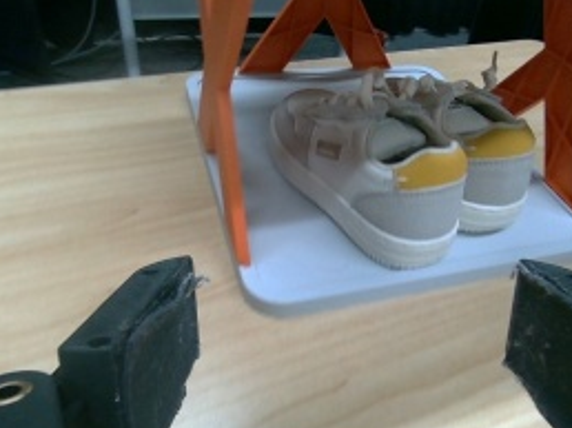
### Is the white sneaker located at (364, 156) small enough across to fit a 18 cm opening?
Yep

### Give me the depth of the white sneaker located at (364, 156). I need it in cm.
25.8 cm

